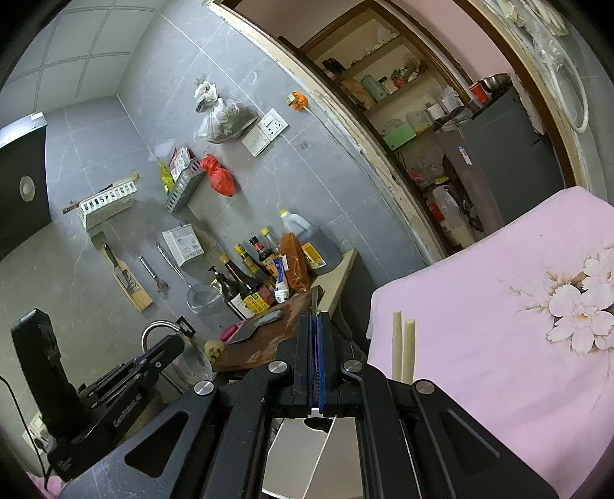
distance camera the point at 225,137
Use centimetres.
68.7 centimetres, roughly.

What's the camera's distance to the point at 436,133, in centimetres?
The depth is 109.6 centimetres.

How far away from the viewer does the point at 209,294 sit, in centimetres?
I'd estimate 87.9 centimetres.

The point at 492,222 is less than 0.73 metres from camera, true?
no

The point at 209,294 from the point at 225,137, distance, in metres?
Looks like 0.596 metres.

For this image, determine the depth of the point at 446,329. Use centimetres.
Approximately 26.7 centimetres.

